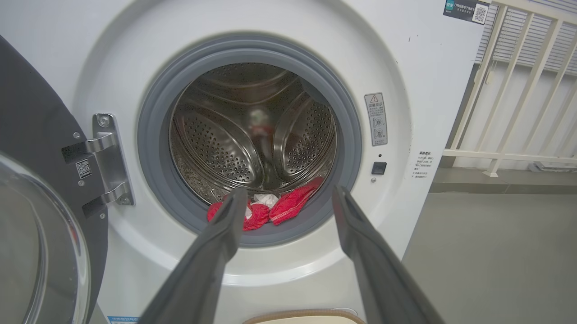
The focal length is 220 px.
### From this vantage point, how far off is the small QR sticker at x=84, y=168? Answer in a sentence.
Measured from the camera, the small QR sticker at x=84, y=168 is 25.8 cm away.

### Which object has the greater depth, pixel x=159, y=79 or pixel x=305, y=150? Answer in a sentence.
Of pixel x=159, y=79 and pixel x=305, y=150, the more distant from the viewpoint is pixel x=305, y=150.

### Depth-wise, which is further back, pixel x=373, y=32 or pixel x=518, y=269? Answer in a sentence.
Between pixel x=373, y=32 and pixel x=518, y=269, the one lying at greater depth is pixel x=518, y=269.

